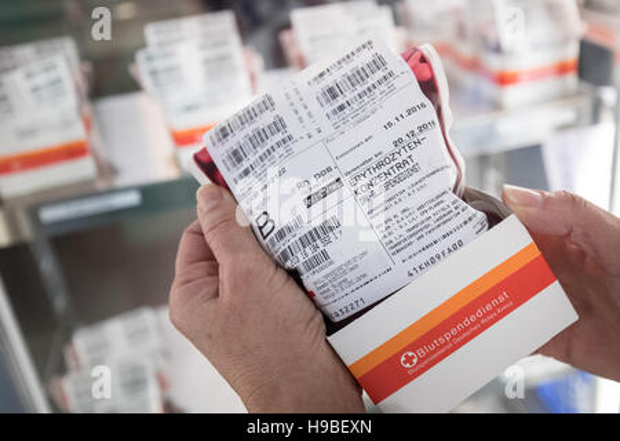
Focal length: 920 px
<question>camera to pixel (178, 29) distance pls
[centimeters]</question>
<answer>The distance from the camera to pixel (178, 29) is 67.0 centimeters.</answer>
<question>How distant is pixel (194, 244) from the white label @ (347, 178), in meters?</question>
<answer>The real-world distance between the white label @ (347, 178) and pixel (194, 244) is approximately 0.116 meters.</answer>
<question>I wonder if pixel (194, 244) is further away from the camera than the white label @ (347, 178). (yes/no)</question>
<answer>yes</answer>
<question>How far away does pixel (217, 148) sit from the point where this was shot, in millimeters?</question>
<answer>In this image, the depth of pixel (217, 148) is roughly 460 millimeters.</answer>
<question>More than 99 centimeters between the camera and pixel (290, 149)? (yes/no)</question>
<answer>no</answer>
